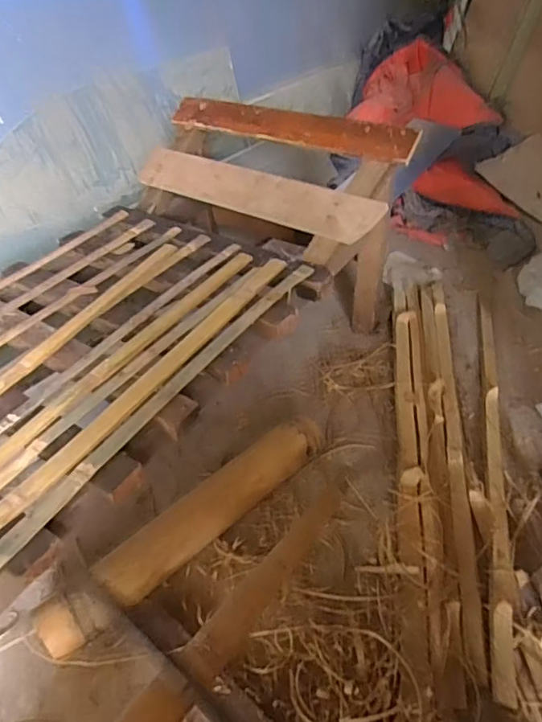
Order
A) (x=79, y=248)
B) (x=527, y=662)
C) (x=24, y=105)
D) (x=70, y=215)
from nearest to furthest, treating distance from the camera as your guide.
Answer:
(x=527, y=662), (x=79, y=248), (x=24, y=105), (x=70, y=215)

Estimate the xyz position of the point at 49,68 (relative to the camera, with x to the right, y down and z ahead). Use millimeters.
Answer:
(-556, -734, 1294)

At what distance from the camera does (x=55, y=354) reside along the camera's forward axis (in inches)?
34.58

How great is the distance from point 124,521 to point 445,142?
1862 mm

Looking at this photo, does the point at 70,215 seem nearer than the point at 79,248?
No

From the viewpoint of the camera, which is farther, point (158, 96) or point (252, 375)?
point (158, 96)

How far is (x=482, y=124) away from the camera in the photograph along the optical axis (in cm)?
198.7

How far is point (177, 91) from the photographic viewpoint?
1565mm

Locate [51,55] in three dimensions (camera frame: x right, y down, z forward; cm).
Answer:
(-54.7, -76.2, 128.7)

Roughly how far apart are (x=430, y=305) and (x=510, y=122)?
3.811ft

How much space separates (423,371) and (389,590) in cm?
54.0

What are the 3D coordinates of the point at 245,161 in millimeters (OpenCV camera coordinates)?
(-90, -711, 1834)

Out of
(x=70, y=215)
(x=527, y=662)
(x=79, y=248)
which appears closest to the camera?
(x=527, y=662)

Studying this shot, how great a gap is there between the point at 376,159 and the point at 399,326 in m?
0.431

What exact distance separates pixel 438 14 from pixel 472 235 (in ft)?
3.492

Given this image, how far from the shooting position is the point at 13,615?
0.891 meters

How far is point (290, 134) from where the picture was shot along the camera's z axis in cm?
117.0

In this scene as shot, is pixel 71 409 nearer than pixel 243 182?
Yes

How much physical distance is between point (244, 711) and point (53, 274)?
0.865 m

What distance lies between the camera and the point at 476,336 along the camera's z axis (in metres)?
1.312

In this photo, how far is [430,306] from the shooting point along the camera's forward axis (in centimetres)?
139.8

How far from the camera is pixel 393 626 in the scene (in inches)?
31.48

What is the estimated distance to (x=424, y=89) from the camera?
6.723 feet
